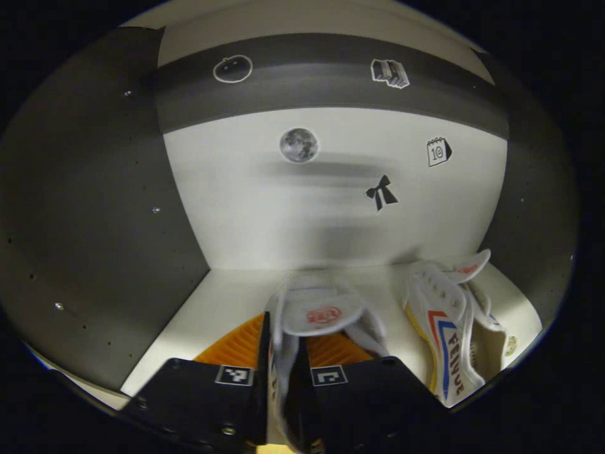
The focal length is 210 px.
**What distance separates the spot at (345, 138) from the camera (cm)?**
Depth: 18.6 cm.

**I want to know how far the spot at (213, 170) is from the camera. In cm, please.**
I'd estimate 20.4 cm.

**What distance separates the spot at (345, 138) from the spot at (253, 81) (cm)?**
The distance is about 11.6 cm.

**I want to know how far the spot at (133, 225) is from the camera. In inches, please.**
It's roughly 5.6 in from the lens.

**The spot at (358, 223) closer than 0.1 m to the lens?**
Nope

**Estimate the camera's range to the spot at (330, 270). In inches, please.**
Roughly 11.4 in from the viewpoint.

